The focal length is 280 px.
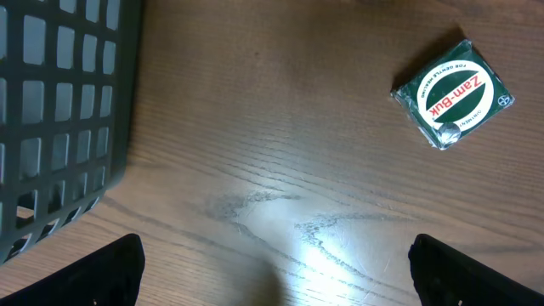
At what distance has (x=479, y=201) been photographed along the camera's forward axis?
24.7 cm

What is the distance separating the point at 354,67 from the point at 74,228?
0.365m

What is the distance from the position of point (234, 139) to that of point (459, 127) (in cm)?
19.7

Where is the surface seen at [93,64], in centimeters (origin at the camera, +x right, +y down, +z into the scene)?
(-13.9, -6.9, 21.0)

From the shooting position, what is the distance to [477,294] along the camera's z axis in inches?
2.54

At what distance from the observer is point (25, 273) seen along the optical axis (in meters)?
0.355

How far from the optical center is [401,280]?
0.892ft

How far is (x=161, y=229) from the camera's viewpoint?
30.9 centimetres

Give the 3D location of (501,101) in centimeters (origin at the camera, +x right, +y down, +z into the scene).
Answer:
(17.5, -4.0, 21.0)

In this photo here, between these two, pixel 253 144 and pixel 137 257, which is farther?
pixel 253 144

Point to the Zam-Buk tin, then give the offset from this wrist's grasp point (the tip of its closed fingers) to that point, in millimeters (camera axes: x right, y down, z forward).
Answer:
(453, 95), offset (142, -79, 119)

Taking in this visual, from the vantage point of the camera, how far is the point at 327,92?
254 millimetres

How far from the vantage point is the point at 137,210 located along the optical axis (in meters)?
0.310

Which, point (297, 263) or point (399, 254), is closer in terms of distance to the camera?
point (399, 254)

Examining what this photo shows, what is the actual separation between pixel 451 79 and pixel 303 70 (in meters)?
0.120

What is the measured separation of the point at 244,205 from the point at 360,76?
0.555 ft

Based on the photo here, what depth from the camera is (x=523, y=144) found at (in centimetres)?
23.4

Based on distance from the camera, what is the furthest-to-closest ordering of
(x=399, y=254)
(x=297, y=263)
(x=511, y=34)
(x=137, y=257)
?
(x=297, y=263), (x=399, y=254), (x=511, y=34), (x=137, y=257)
